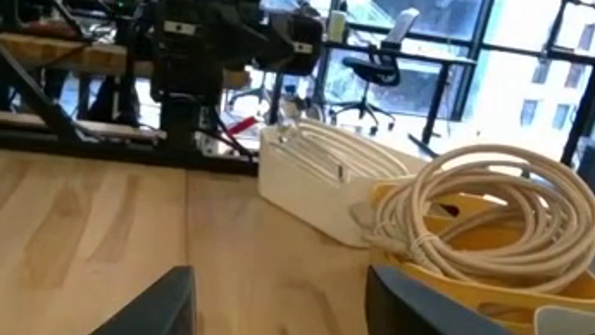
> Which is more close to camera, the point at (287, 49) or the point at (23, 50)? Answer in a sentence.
The point at (287, 49) sits closer.
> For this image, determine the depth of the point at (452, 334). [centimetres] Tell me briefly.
7.7 cm or so.
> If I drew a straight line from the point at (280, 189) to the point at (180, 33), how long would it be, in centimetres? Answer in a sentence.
It's about 21.7 cm.
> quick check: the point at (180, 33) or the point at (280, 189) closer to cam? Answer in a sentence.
The nearer one is the point at (180, 33).
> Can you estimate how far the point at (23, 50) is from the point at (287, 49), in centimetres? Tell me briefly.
Somewhere around 134.9 cm.
